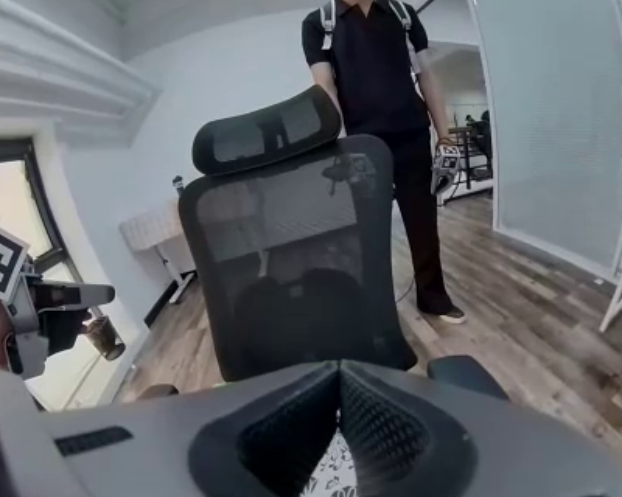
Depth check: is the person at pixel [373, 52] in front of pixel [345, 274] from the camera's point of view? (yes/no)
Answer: no
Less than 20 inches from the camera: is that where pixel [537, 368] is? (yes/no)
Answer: no
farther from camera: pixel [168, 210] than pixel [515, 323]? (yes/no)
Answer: yes
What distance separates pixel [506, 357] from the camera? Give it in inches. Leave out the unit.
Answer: 30.0
